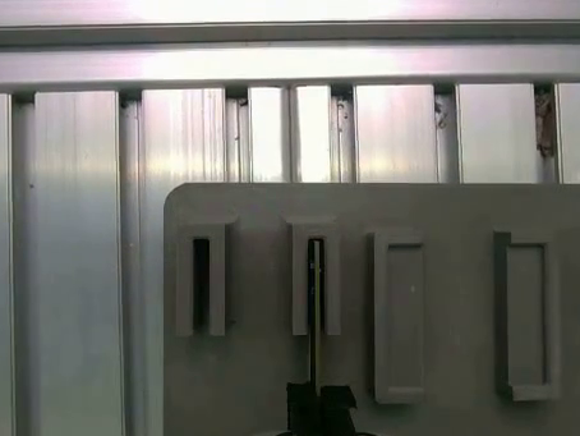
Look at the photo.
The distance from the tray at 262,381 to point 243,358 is 1 centimetre.
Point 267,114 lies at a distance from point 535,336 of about 12 centimetres.
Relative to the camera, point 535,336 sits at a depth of 18 centimetres.
